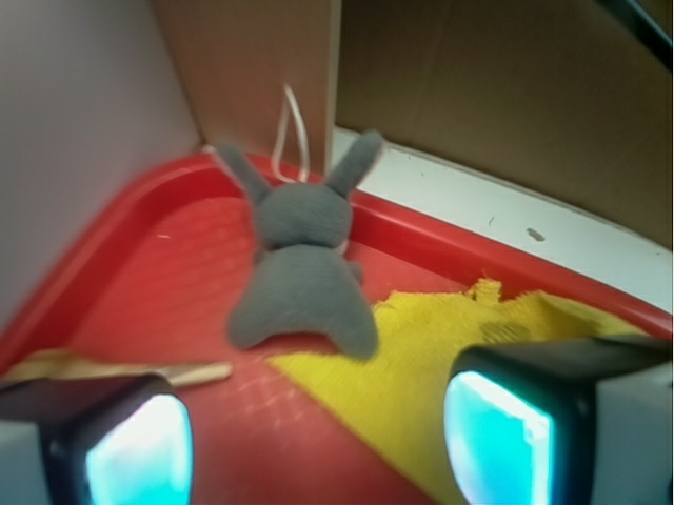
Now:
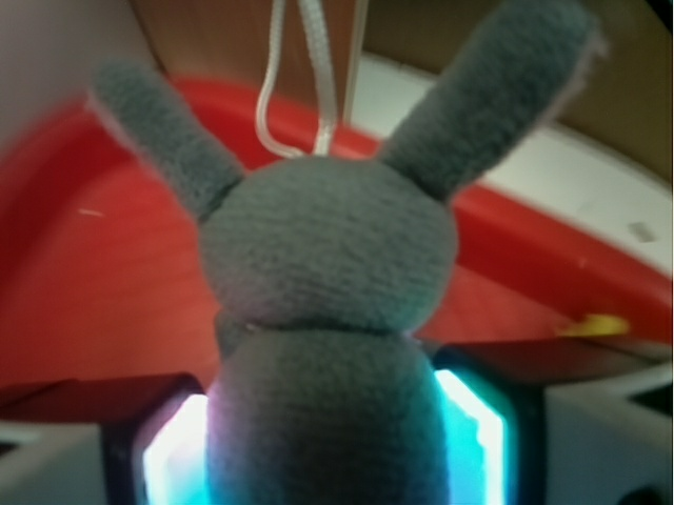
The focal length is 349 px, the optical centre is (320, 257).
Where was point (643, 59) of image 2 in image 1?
[514, 116]
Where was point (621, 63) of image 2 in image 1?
[499, 120]
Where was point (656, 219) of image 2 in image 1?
[547, 225]
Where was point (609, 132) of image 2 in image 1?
[502, 166]
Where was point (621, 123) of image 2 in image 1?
[509, 159]
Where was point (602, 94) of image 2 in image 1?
[491, 141]
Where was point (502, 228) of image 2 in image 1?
[419, 235]
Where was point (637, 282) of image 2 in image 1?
[511, 266]
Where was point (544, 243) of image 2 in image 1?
[445, 243]
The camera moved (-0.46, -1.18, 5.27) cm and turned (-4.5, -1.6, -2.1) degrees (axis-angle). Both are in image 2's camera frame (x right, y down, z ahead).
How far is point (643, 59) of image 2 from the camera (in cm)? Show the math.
Match in image 1: (514, 116)
Lens distortion: too large to triangulate
Estimated depth ~ 9.1 cm
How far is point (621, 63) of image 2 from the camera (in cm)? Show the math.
Match in image 1: (499, 120)
Lens distortion: too large to triangulate
Estimated depth ~ 9.6 cm
